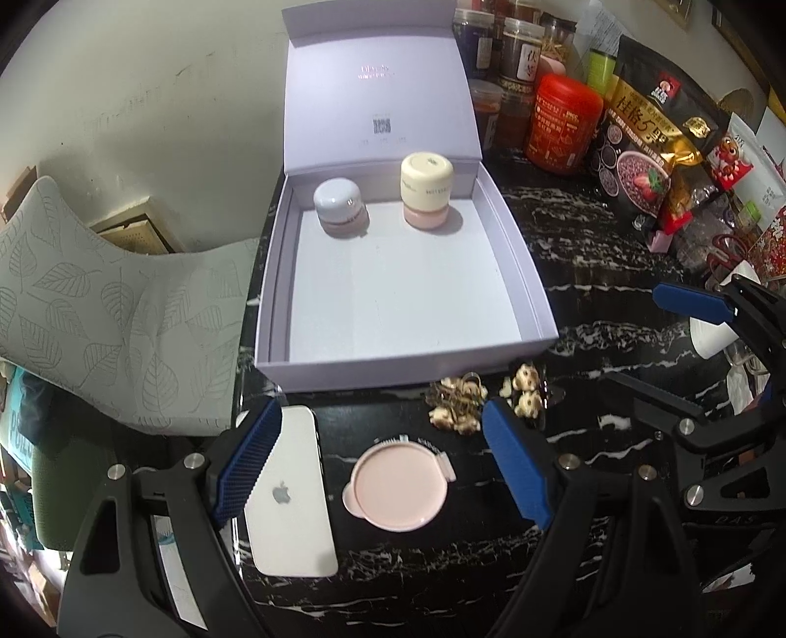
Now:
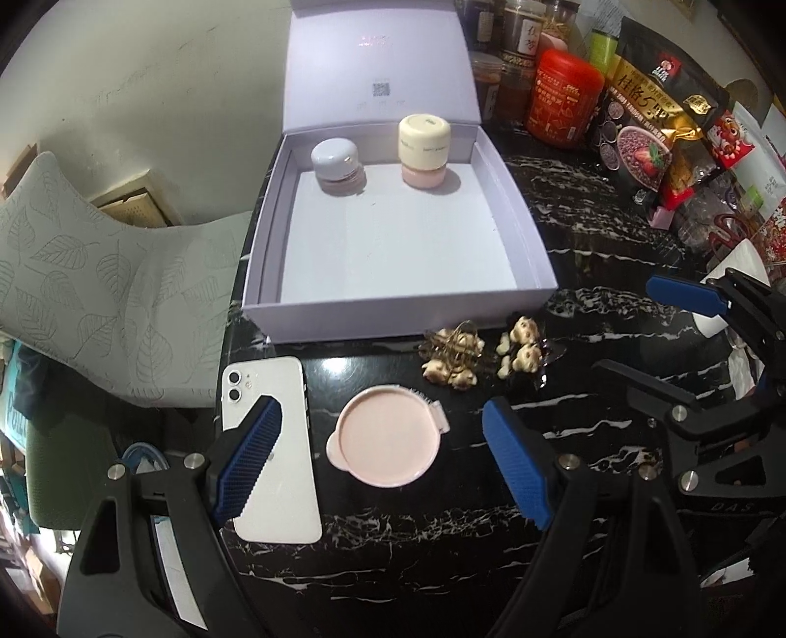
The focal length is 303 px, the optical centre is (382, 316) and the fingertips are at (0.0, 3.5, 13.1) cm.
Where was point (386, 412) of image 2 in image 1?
[397, 465]
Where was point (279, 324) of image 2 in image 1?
[290, 376]
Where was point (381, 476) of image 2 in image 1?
[394, 521]
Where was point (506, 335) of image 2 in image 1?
[508, 381]
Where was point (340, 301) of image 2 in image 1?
[349, 360]
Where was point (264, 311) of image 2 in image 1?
[275, 368]
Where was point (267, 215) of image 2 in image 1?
[273, 260]
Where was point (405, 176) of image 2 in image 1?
[408, 217]
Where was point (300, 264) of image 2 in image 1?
[307, 312]
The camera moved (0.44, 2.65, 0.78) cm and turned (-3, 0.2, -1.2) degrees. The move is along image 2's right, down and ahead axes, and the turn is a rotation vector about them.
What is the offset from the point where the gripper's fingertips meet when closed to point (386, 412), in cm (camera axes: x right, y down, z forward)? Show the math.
Same point in image 1: (397, 465)
Lens distortion: too large to triangulate
Depth ≈ 15.8 cm
Right of the camera ≈ 0.2 cm
Down from the camera ≈ 5.2 cm
From the fingertips = (right, down, depth) - fingertips = (0.2, 5.2, 15.8) - (0.0, 3.5, 13.1) = (0.2, 1.7, 2.7) cm
Would the fingertips close on that exact spot? no
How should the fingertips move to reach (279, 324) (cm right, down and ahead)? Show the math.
Same point in image 1: (290, 376)
Lens distortion: too large to triangulate
Depth ≈ 19.9 cm
Right of the camera ≈ -7.0 cm
Down from the camera ≈ 0.5 cm
From the fingertips = (right, down, depth) - fingertips = (-7.0, 0.5, 19.9) - (0.0, 3.5, 13.1) = (-7.0, -3.0, 6.8) cm
Would the fingertips close on that exact spot? no
